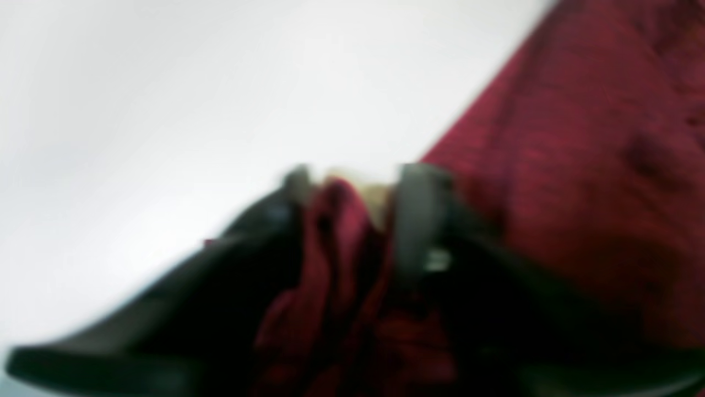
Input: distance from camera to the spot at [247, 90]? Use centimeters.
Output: 10.7
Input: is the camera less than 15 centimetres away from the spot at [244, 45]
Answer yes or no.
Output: Yes
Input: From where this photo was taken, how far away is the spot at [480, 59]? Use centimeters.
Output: 10.8
